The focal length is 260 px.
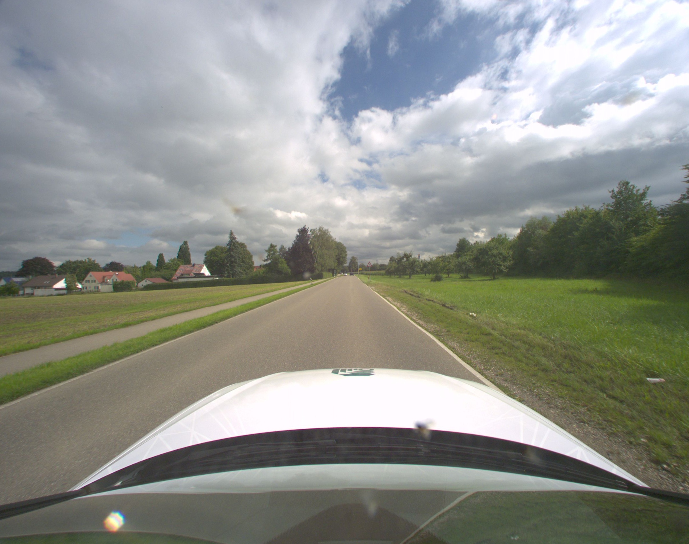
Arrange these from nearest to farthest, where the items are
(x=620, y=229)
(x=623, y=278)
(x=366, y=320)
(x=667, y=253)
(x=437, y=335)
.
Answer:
(x=437, y=335), (x=366, y=320), (x=667, y=253), (x=623, y=278), (x=620, y=229)

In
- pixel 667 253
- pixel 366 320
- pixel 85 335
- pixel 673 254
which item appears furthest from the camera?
pixel 667 253

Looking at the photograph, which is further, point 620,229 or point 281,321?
point 620,229

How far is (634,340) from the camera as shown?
179 inches

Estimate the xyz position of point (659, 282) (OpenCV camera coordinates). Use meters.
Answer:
(25.32, 0.95, 21.02)

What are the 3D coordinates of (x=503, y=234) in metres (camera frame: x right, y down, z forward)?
(40.98, -9.42, 68.47)

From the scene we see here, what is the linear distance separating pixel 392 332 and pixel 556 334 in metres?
3.47

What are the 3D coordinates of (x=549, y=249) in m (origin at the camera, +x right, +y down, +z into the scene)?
(33.04, -3.36, 42.51)

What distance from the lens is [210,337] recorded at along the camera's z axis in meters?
6.59

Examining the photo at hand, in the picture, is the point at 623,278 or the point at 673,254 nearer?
the point at 673,254

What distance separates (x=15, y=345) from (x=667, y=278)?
39600mm

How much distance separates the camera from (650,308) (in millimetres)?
7852

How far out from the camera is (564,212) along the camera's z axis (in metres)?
42.0

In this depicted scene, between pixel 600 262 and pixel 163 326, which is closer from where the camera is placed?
pixel 163 326

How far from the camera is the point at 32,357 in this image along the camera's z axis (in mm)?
7338

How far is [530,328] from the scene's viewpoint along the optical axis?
244 inches

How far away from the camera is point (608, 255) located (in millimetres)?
29356

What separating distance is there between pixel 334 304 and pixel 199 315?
24.8 ft

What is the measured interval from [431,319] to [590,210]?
4625 cm

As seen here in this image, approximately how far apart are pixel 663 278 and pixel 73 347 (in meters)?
37.2

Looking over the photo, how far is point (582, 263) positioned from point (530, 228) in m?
20.2

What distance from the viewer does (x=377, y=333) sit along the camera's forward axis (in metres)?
6.30

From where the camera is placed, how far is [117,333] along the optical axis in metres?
10.1
